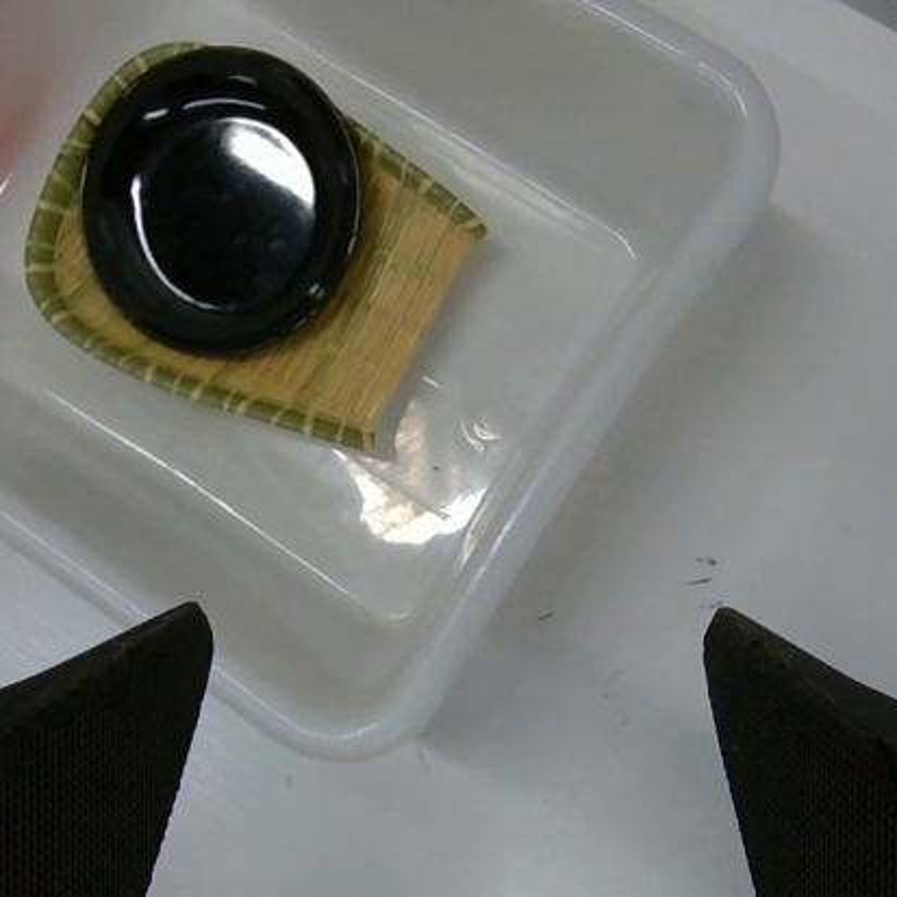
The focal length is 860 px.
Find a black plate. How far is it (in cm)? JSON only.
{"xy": [220, 183], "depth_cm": 42.1}
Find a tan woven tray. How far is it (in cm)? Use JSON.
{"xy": [326, 381], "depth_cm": 42.2}
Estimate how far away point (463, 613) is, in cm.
32.0
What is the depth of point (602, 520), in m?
0.442
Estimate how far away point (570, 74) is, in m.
0.354
